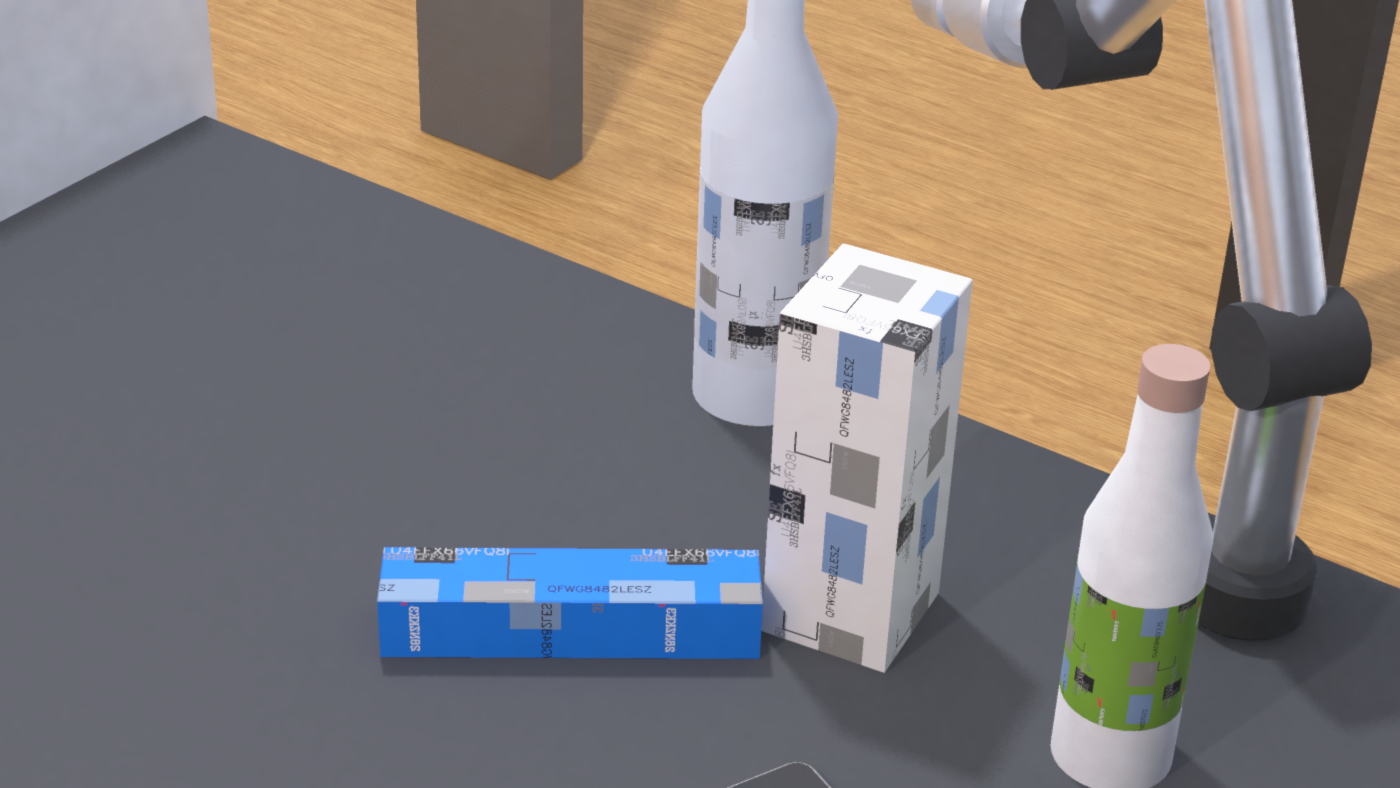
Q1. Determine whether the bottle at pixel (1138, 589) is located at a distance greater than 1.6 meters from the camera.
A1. No

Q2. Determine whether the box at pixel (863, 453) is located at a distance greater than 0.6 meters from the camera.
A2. Yes

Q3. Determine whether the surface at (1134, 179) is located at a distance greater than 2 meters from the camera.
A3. Yes

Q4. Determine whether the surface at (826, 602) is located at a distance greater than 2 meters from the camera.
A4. No

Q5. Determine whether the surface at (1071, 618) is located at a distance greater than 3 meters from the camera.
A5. No

